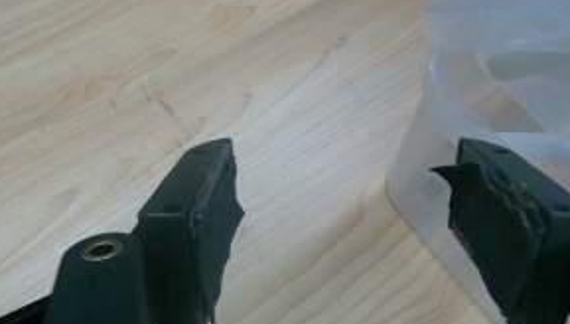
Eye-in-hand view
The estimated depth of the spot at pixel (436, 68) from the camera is 6.4 in.
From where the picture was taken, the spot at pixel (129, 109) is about 10.7 in away.
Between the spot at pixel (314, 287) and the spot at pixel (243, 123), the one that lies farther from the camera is the spot at pixel (243, 123).
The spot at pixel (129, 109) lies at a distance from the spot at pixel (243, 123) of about 2.8 in.
